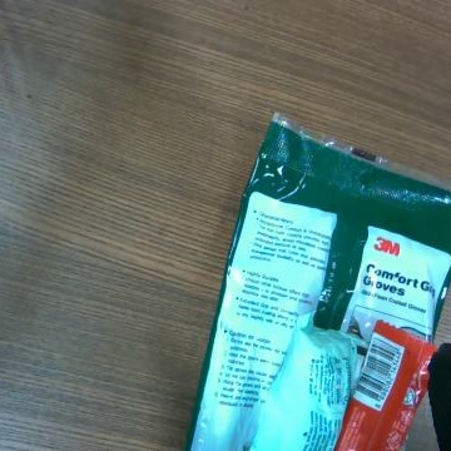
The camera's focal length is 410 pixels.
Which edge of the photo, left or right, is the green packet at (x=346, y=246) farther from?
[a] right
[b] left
b
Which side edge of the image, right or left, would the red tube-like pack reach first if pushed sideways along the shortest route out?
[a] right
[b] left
a
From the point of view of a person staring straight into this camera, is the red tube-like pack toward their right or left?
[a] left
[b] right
a
